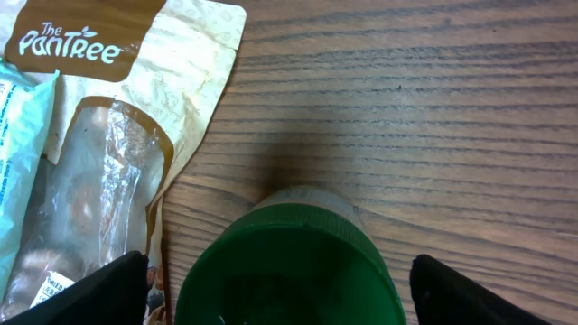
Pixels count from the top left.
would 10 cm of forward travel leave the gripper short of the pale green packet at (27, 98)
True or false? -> false
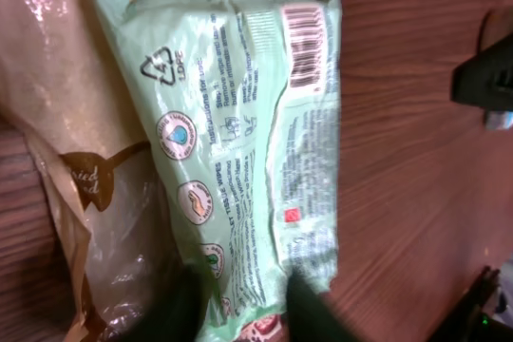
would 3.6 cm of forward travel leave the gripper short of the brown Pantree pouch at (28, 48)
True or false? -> false
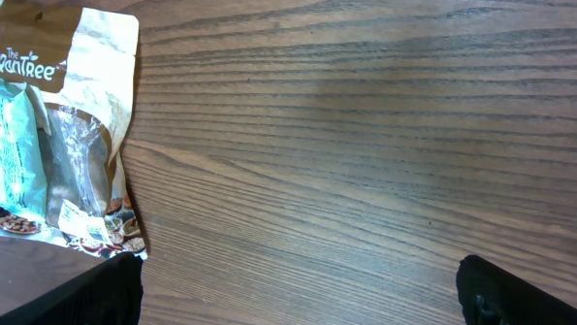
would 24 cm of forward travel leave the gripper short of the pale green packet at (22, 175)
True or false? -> false
